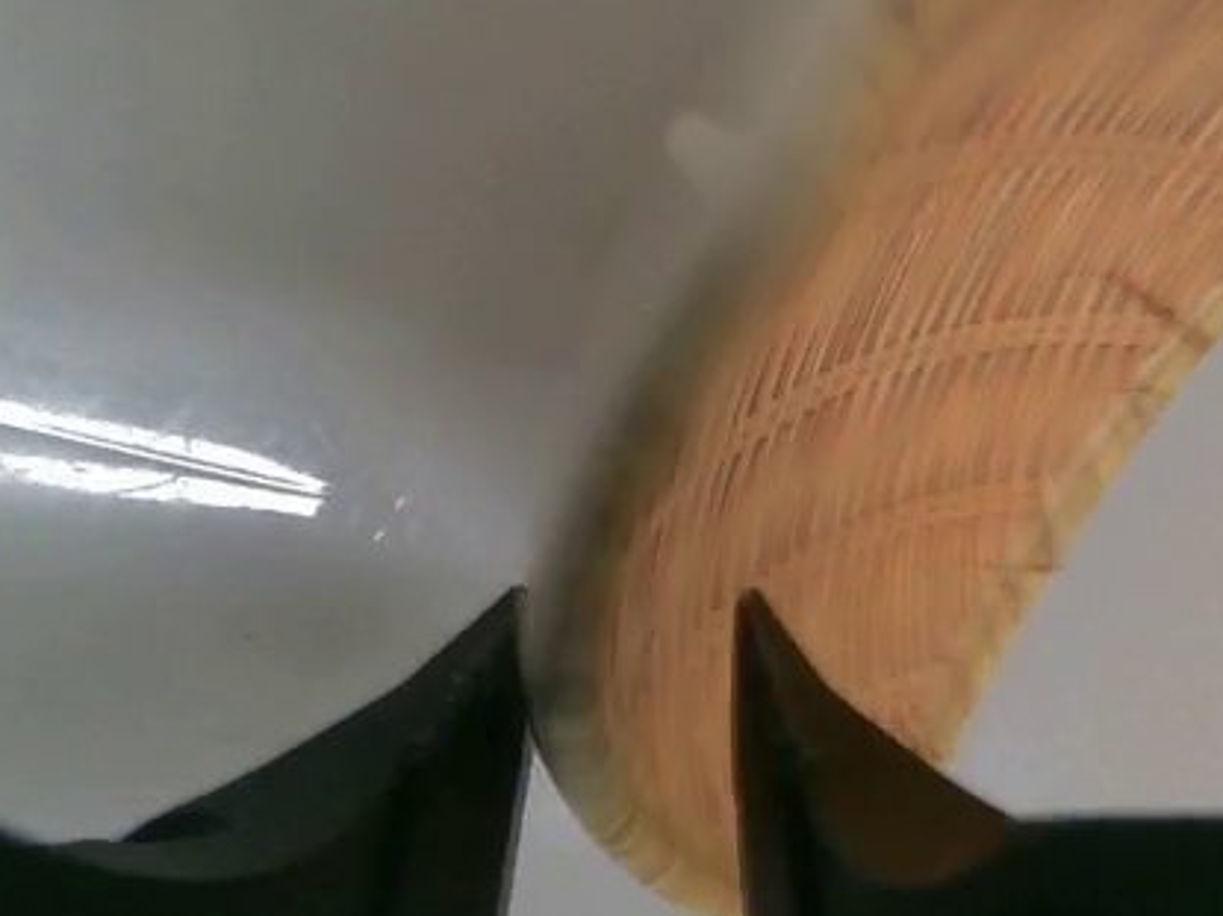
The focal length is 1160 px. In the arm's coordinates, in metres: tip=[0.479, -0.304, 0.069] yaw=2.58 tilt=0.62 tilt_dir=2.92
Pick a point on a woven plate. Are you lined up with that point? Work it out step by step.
Woven plate: at (1032, 316)
Going straight down, the gripper lands at: (480, 434)
Gap right in the image ≈ 0.107 m
Gap up in the image ≈ -0.007 m (measured parallel to the ground, though from here the point appears above the landing spot)
Image right, in the arm's axes = (cos(yaw), sin(yaw)) = (cos(2.58), sin(2.58)) = (-0.846, 0.533)
Image up, in the arm's axes = (-sin(yaw), cos(yaw)) = (-0.533, -0.846)
Move = gap right × image right + gap up × image up = 0.107 × (-0.846, 0.533) + (-0.007) × (-0.533, -0.846) = (-0.087, 0.063) m
Goal = tip + move = (0.479, -0.304) + (-0.087, 0.063) = (0.392, -0.241) m
Length of the move = √((-0.087)² + 0.063²) = 0.107 m
Lined up (within 0.02 m)? 0.107 ≥ 0.02, so no
